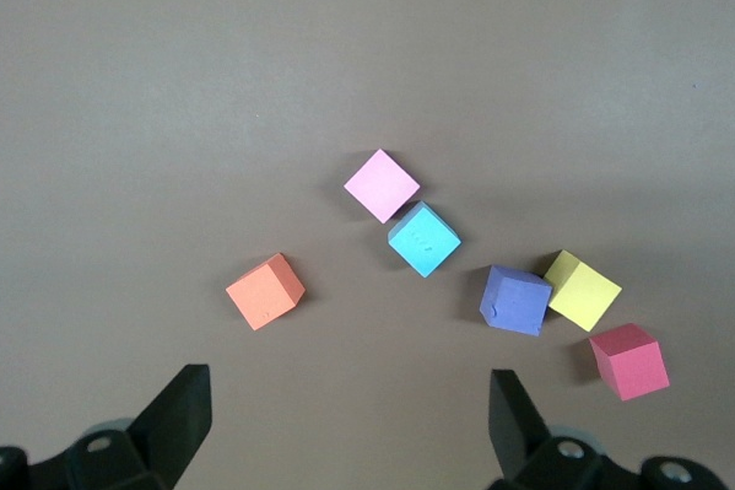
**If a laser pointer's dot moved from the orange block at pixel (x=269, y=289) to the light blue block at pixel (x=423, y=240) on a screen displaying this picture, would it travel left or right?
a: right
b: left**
a

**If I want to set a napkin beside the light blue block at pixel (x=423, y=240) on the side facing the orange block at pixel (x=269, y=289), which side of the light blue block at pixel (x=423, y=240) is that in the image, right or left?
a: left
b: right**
a

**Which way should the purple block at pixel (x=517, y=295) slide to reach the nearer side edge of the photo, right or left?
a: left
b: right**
b

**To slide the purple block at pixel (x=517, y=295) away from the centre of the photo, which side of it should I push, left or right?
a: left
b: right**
a

